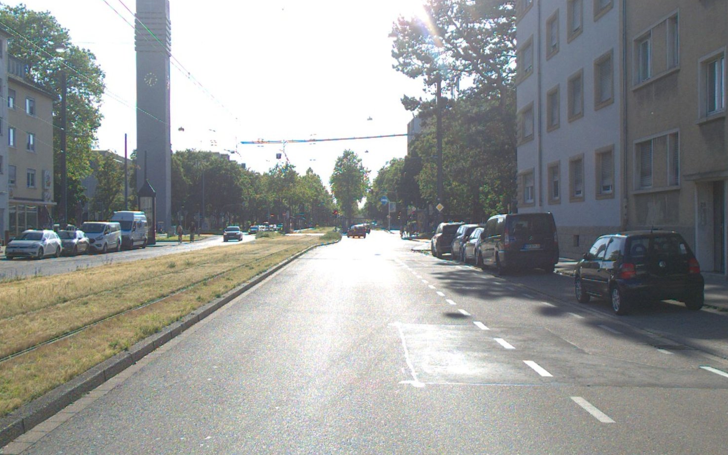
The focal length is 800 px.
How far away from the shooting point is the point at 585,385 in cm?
820

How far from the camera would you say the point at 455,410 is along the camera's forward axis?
22.7 feet

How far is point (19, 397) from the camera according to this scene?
6.65m

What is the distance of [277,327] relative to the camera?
12473 millimetres

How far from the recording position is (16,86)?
208 feet

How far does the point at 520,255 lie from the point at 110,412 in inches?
784

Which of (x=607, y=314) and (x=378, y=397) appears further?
(x=607, y=314)

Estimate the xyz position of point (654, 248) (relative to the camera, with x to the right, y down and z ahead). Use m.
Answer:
(5.40, 0.37, 14.79)

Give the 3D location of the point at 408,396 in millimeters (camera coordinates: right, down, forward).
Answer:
(415, 1525, 7530)

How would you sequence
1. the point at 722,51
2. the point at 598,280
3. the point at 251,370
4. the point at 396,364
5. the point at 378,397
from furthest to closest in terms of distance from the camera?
the point at 722,51 > the point at 598,280 > the point at 396,364 > the point at 251,370 > the point at 378,397

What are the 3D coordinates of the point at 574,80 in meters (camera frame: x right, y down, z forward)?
(8.51, -5.70, 32.20)

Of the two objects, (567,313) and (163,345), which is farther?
(567,313)

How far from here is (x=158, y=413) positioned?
22.1 ft

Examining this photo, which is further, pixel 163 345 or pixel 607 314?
pixel 607 314

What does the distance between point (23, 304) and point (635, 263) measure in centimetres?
1081

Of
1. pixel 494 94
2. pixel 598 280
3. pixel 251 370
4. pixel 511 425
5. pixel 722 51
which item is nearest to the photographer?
pixel 511 425

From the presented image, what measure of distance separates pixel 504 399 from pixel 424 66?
4868 cm

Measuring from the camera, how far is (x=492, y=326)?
1312 cm

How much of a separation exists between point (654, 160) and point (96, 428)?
2098cm

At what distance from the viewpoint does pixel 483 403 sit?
7211 millimetres

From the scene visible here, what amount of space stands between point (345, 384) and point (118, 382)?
89.7 inches

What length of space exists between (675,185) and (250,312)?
44.4ft

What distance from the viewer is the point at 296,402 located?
23.6 ft
